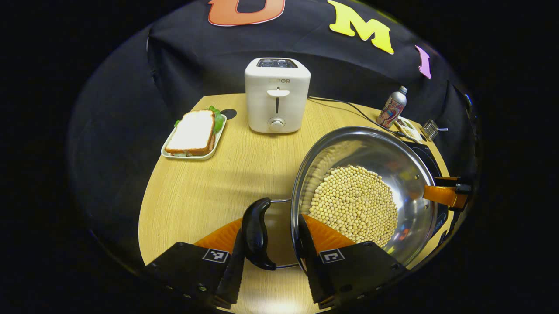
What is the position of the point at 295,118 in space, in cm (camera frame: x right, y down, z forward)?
(3.3, -9.1, 26.7)

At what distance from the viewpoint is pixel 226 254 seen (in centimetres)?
6.4

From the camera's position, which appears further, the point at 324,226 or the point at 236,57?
the point at 236,57

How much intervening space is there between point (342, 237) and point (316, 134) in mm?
272

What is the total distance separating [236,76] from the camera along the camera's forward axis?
1.352ft

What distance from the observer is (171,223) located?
155 millimetres

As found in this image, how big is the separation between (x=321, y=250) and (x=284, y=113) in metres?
0.245

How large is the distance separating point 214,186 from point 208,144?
0.087 metres

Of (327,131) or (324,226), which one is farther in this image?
(327,131)

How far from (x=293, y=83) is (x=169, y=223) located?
335 millimetres

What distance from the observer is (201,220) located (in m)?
0.171

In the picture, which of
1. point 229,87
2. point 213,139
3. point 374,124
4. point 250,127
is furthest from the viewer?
point 229,87

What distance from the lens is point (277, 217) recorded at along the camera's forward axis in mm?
191

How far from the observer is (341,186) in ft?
0.622

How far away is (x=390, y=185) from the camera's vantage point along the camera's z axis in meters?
0.194

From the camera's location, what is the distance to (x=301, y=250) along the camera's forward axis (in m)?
0.086

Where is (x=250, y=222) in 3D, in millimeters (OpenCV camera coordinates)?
(-24, 62, 108)

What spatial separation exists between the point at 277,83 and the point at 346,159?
0.579ft

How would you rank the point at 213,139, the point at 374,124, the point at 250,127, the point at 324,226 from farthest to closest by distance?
the point at 374,124 → the point at 250,127 → the point at 213,139 → the point at 324,226

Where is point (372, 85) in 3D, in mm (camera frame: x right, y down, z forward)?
(433, -384, 448)

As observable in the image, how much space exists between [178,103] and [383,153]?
2.279 feet

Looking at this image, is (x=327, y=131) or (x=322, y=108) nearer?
(x=327, y=131)

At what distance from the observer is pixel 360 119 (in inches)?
15.03
